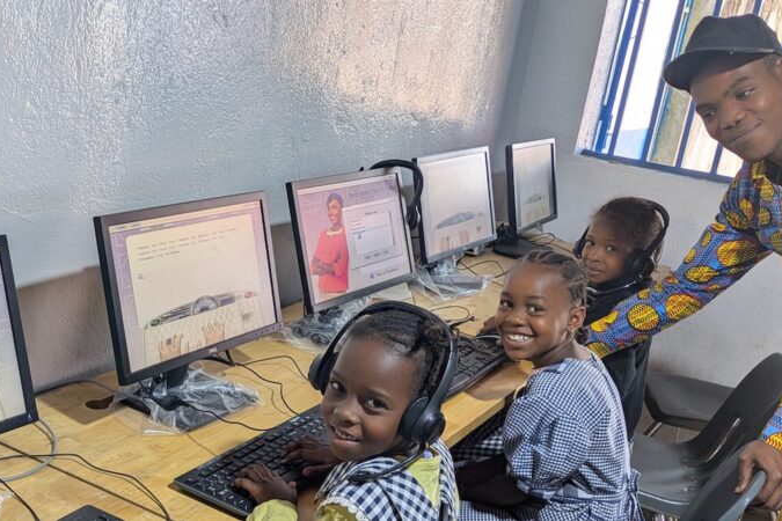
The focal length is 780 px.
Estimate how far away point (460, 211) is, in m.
2.607
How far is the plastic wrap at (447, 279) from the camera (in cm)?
256.2
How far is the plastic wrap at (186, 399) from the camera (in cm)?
155.2
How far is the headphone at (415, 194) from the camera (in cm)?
235.2
